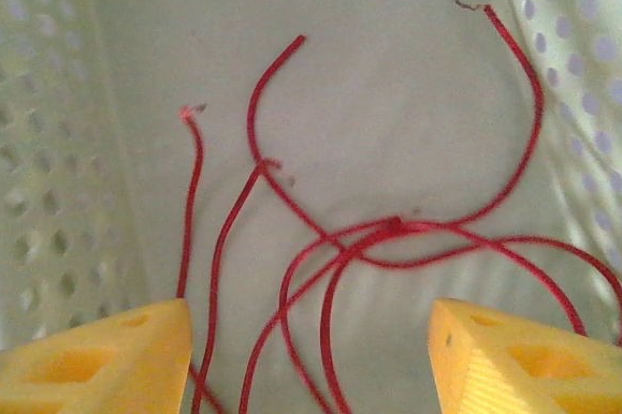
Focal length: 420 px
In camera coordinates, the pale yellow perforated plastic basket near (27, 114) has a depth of 14.1 centimeters.
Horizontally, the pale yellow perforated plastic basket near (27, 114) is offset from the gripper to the left.
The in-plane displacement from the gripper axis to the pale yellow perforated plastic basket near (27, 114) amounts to 9.4 centimeters to the left and 2.5 centimeters up.
